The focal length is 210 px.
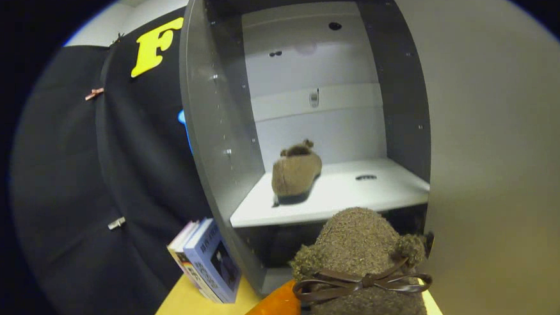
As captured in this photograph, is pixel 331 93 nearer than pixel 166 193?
Yes

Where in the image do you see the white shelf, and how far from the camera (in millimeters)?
[350,196], 328 millimeters

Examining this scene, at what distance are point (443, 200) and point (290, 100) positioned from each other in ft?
1.420

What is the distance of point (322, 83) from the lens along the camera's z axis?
50.4 cm

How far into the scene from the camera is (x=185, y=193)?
806mm

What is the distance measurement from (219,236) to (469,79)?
2.039 feet

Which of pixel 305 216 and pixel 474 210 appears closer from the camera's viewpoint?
pixel 474 210

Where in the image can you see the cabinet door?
[511,161]

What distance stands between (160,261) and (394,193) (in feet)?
3.646

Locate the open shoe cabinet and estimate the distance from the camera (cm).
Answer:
[216, 116], 35.9 cm

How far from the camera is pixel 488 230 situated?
0.123m

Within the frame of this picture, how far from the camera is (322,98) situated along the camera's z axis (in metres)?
0.513

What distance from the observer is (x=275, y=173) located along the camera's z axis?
0.344 meters

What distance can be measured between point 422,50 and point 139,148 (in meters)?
0.962

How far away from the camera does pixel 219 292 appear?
42.6cm

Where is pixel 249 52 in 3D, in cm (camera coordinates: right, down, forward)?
(-9.8, -33.6, 51.1)

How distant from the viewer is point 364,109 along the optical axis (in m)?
0.501

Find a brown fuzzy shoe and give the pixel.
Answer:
(360, 264)

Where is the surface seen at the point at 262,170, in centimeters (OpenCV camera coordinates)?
(-4.7, 3.9, 56.1)

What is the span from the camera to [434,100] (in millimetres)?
221
